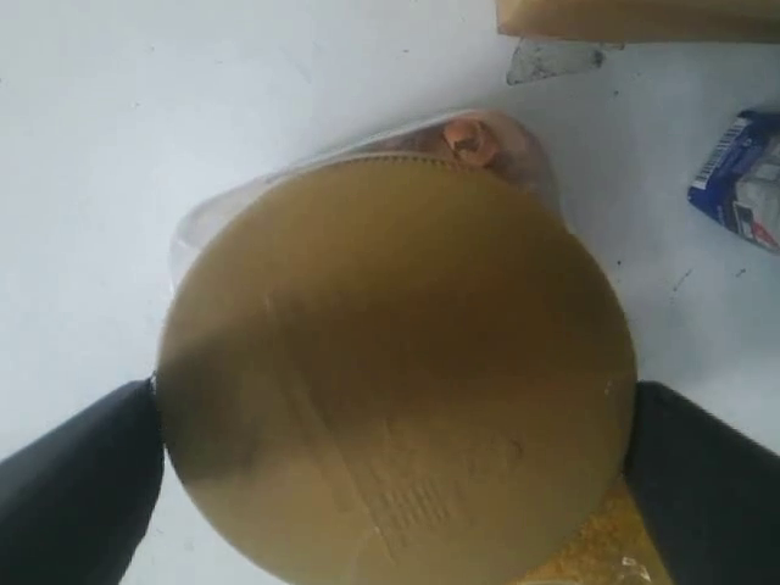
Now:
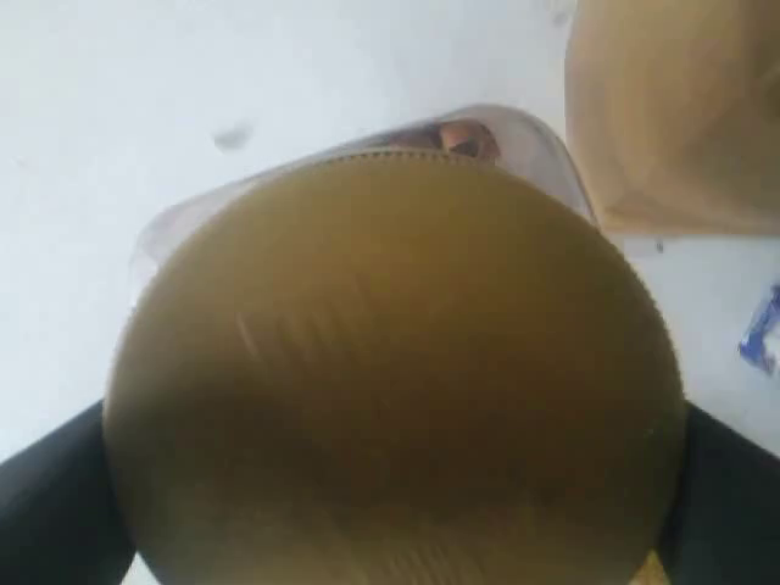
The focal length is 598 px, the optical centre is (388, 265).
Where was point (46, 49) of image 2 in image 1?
out of view
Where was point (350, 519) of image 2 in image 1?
on the gripper
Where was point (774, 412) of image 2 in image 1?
[721, 270]
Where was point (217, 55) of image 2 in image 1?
out of view
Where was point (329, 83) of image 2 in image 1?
out of view
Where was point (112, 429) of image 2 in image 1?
moved
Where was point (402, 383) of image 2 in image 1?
moved
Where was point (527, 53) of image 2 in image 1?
out of view
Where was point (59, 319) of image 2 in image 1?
out of view
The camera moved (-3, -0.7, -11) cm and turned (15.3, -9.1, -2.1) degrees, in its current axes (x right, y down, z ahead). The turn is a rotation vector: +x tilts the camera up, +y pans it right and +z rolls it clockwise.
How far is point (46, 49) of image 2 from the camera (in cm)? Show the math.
Same point in image 1: out of view, so can't triangulate
Depth by eye: about 43.2 cm
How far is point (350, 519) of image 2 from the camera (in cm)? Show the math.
Same point in image 1: it moves with the camera, so can't triangulate
Depth by eye: about 7.0 cm
